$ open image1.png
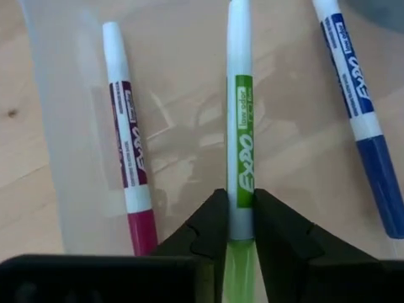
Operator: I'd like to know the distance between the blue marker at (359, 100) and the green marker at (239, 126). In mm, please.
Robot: 66
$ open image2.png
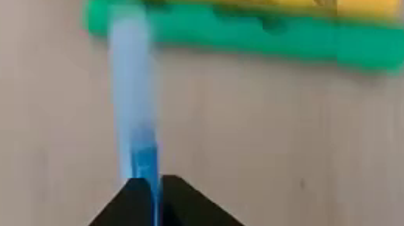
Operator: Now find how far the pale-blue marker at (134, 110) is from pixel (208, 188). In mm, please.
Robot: 43
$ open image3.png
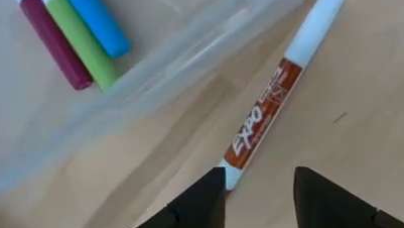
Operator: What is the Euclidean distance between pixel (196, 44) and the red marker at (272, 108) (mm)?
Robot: 43
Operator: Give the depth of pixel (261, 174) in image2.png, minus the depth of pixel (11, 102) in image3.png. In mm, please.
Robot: 32
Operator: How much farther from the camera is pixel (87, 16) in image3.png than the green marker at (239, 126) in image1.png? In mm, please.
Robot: 43
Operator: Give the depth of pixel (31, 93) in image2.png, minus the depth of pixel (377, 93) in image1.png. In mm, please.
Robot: 71
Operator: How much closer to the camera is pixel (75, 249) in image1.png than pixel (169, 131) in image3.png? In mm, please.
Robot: 22
